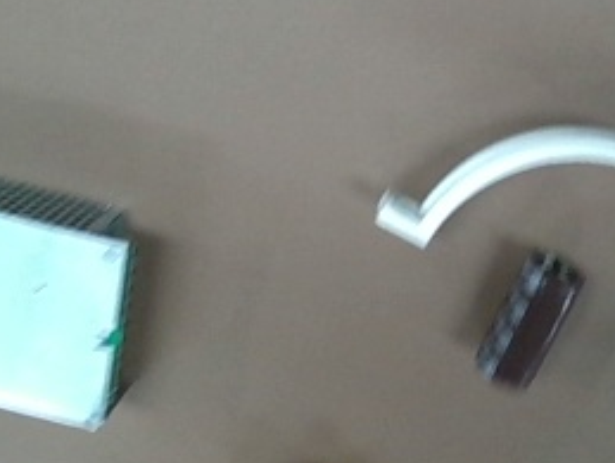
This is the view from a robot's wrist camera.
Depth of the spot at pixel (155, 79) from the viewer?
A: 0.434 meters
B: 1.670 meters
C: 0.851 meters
A
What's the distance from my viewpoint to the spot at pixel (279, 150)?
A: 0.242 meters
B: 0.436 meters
B
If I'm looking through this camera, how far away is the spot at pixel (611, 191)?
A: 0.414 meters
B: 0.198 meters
A
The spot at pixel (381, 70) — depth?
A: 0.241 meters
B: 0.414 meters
B
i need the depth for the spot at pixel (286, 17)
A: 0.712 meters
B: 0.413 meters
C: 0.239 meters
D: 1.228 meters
B
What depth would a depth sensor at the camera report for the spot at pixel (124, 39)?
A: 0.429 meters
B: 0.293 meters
A
